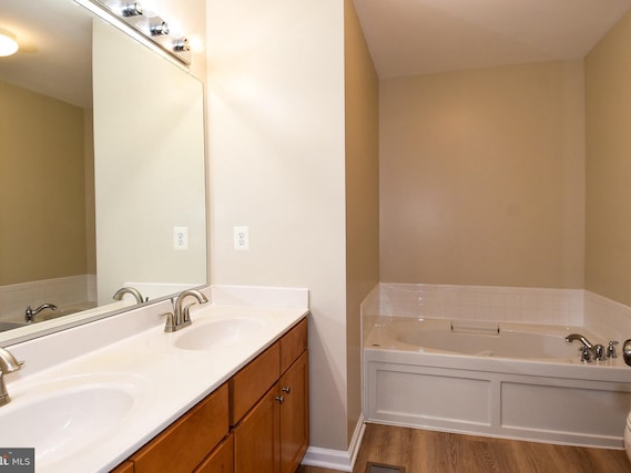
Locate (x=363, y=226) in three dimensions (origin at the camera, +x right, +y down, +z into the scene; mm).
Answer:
(316, -66, 2434)

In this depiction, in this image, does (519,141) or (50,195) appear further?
(519,141)

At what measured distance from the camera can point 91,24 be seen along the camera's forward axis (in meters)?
1.35

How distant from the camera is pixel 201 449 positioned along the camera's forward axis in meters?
0.98

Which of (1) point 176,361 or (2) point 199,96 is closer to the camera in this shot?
(1) point 176,361

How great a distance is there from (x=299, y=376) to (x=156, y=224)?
39.4 inches

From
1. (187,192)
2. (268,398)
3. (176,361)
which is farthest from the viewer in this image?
(187,192)

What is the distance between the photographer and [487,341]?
287 cm

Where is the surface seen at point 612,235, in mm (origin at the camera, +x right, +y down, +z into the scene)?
(1949, -7, 2419)

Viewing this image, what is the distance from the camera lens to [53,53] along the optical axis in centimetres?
121

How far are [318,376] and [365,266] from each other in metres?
0.88

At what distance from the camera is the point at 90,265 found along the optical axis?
1.32m

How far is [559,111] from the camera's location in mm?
2878

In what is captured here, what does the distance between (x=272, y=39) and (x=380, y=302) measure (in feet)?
7.42

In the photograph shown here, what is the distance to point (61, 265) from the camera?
1230mm

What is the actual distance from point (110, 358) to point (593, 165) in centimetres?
323

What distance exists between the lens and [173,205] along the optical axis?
184 cm

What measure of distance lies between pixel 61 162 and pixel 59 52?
37 centimetres

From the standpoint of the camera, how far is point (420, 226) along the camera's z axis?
10.5ft

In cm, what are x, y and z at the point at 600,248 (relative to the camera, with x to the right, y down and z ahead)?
(200, 9, 259)

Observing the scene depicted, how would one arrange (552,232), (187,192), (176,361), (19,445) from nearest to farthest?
(19,445) → (176,361) → (187,192) → (552,232)

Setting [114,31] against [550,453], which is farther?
[550,453]

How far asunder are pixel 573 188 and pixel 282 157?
2.38 metres
